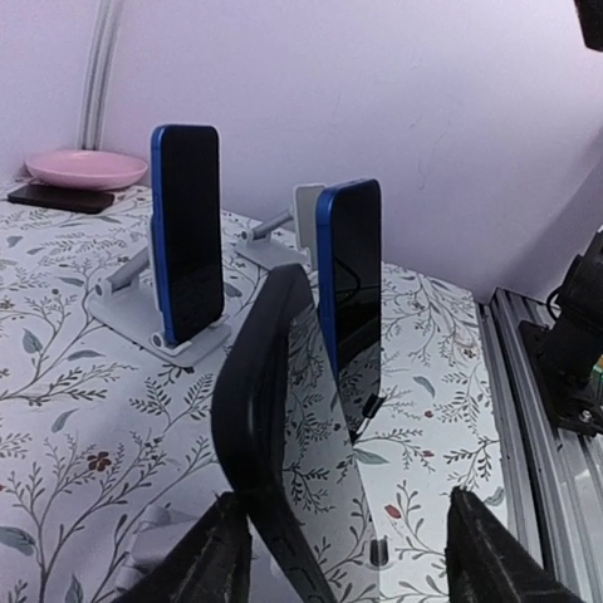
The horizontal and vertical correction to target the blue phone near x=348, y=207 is 0.0 cm to the right and 3.8 cm up.
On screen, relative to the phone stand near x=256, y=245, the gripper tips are lower.
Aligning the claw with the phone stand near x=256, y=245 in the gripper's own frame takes 10.6 cm to the left and 7.1 cm down.
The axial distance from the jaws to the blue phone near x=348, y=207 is 13.7 cm.
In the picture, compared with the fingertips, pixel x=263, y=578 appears lower.
